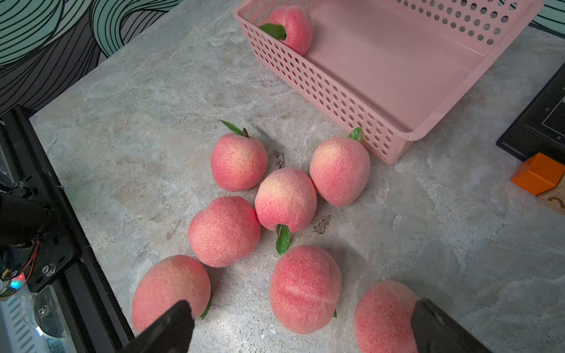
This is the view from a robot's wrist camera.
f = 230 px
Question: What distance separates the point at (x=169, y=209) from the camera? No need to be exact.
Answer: About 35 centimeters.

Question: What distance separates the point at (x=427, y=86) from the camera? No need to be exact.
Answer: About 33 centimeters.

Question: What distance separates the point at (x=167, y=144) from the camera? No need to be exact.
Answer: About 40 centimeters.

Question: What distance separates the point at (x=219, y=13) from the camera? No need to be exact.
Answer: About 52 centimeters.

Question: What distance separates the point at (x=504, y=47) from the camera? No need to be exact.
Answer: About 24 centimeters.

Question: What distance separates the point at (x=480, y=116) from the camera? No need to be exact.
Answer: About 30 centimeters.

